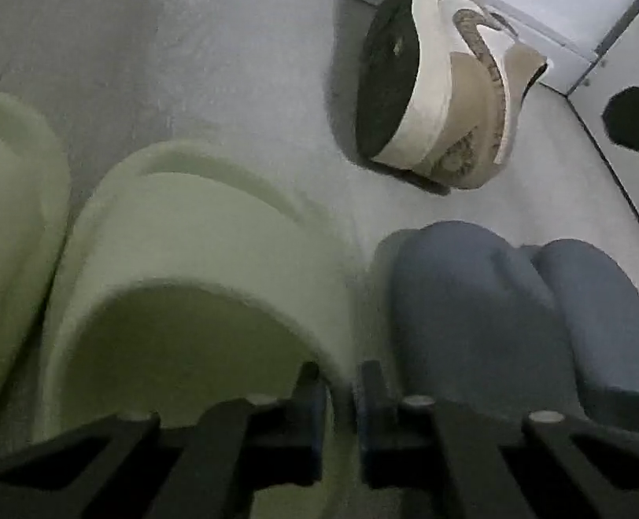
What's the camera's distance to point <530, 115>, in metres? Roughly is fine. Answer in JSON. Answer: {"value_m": 0.52}
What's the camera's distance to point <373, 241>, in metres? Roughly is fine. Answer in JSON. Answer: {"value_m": 0.31}
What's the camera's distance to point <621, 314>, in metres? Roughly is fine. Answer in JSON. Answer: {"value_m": 0.31}
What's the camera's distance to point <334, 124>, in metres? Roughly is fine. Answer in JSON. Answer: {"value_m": 0.36}
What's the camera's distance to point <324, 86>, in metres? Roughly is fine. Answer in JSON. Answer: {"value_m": 0.38}
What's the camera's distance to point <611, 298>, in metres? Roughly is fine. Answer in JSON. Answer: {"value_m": 0.32}
